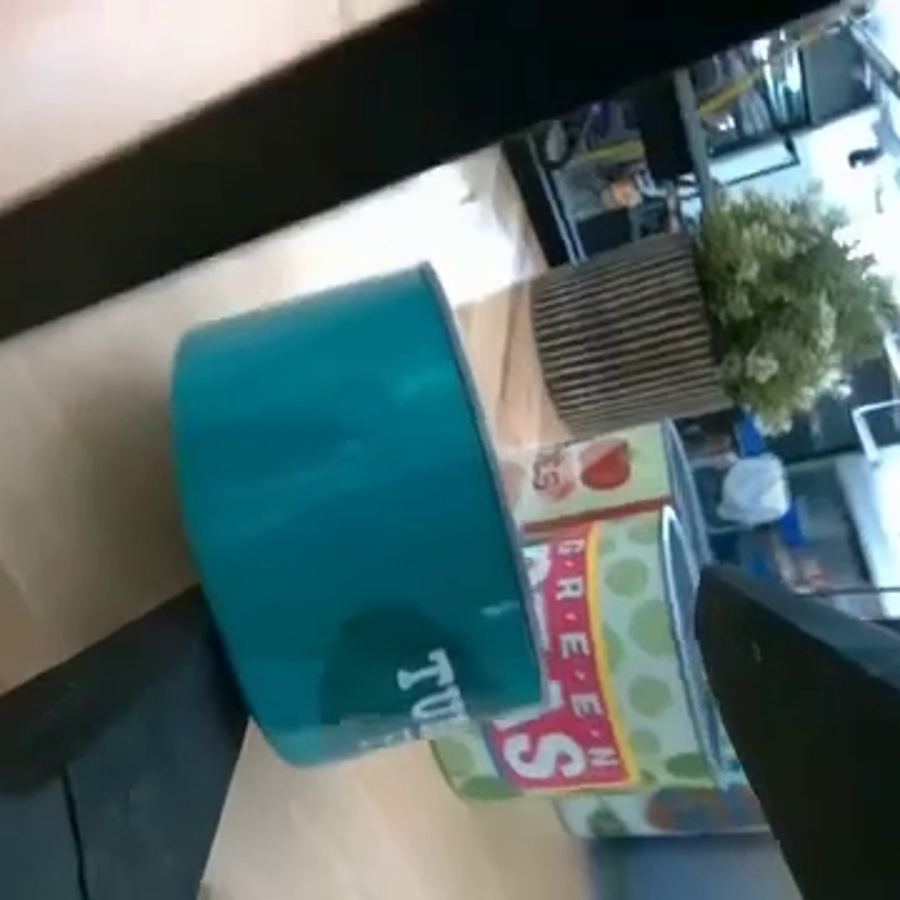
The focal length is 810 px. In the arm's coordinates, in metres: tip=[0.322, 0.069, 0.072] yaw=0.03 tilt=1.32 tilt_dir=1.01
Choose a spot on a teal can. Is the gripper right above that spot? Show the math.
Teal can: pixel (346, 501)
Spot straight below the gripper: (37, 677)
Offset right in the image ≈ -0.025 m (measured parallel to the ground, though from here the point appears right of the landing spot)
Offset up in the image ≈ 0.004 m
Image right, in the arm's axes = (cos(yaw), sin(yaw)) = (cos(0.03), sin(0.03)) = (1.000, 0.030)
Image up, in the arm's axes = (-sin(yaw), cos(yaw)) = (-0.030, 1.000)
Move = offset right × image right + offset up × image up = -0.025 × (1.000, 0.030) + 0.004 × (-0.030, 1.000) = (-0.025, 0.003) m
Goal = tip + move = (0.322, 0.069) + (-0.025, 0.003) = (0.297, 0.072) m
Length of the move = √((-0.025)² + 0.003²) = 0.025 m
Lined up (within 0.02 m)? 0.025 ≥ 0.02, so no
